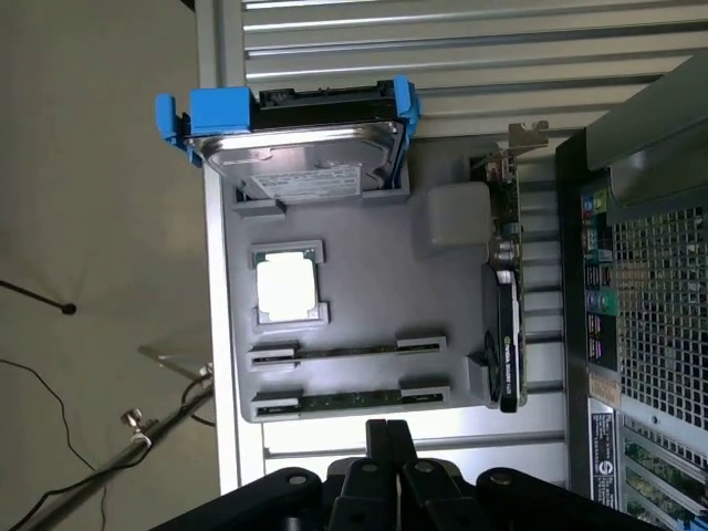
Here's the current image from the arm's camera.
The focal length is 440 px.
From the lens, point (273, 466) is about 0.34 meters away.
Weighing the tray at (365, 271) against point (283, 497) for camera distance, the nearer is point (283, 497).
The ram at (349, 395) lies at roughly 0.33 meters from the camera.
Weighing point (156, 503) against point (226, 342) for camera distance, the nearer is point (226, 342).
